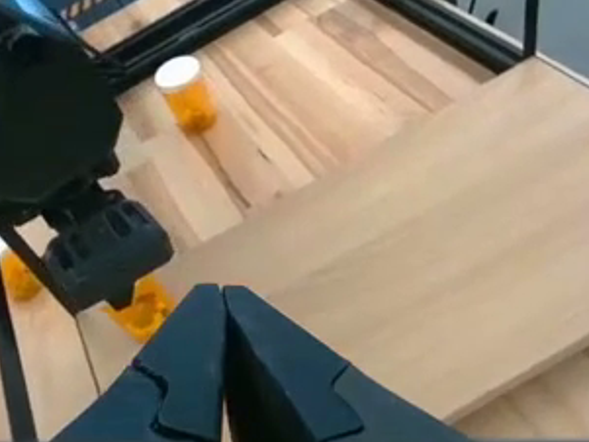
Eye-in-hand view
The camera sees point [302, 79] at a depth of 64.8 cm.
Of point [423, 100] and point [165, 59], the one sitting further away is point [165, 59].
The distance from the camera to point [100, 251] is 28.1 cm.
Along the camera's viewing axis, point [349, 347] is 40.8 cm out.
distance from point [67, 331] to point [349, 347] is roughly 24.8 cm
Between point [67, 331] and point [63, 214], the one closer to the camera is point [63, 214].
